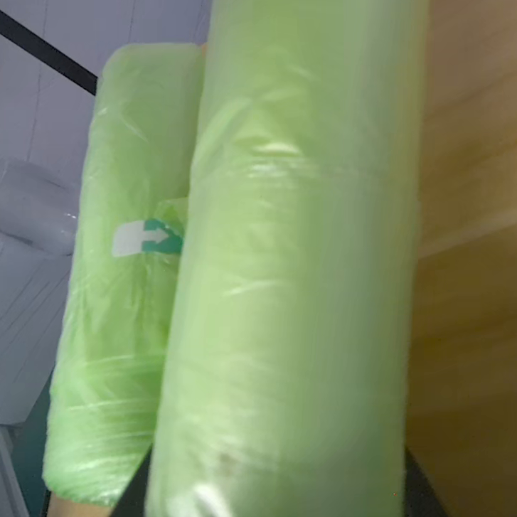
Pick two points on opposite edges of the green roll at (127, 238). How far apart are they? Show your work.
Actual span: about 14.0 cm
Edges: (88, 503), (157, 44)
Span in the image = sqrt((157 - 88)^2 + (503 - 44)^2) = 464 px
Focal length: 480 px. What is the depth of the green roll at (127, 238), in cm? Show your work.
Depth = focal length * actual span / span in the image = 480 * 14.0 / 464 = 14.5 cm
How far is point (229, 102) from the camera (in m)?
0.084
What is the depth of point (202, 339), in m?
0.073
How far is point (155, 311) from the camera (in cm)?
12.7
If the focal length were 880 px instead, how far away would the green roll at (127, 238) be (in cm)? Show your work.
Depth = focal length * actual span / span in the image = 880 * 14.0 / 464 = 26.6 cm
